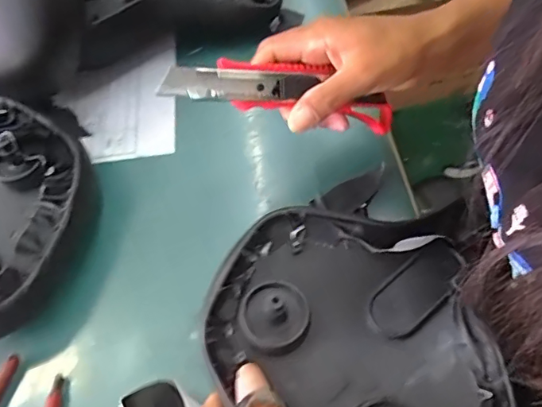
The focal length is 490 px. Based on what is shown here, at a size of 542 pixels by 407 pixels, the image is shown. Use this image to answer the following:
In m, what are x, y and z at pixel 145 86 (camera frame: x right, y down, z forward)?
(-0.123, -0.116, 0.486)

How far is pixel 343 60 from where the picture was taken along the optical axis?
12.72 inches

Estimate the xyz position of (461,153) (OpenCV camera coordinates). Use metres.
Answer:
(0.198, -0.053, 0.513)

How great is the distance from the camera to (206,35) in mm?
495

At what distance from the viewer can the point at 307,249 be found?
31.2 cm

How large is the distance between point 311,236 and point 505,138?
128 mm

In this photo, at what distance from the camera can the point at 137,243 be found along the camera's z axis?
0.389 meters

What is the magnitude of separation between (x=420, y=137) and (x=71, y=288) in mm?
366

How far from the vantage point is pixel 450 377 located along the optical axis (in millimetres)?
274

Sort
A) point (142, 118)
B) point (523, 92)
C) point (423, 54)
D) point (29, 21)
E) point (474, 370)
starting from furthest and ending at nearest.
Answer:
point (142, 118) → point (29, 21) → point (423, 54) → point (474, 370) → point (523, 92)

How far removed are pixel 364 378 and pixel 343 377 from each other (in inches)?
0.46

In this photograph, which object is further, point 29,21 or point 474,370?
point 29,21

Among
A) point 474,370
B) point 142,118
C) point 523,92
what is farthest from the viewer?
point 142,118

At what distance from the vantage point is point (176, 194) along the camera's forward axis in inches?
15.96

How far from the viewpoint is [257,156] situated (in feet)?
1.367

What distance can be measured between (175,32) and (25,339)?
0.306m

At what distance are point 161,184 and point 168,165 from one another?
20 mm

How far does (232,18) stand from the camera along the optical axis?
48.7 cm

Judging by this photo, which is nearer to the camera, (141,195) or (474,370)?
(474,370)

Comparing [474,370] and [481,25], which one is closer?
[474,370]

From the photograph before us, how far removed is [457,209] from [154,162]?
0.820 ft

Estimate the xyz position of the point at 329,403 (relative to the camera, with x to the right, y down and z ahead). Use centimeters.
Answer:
(3.3, 11.3, 27.8)

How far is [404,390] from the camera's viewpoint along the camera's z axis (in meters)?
0.277
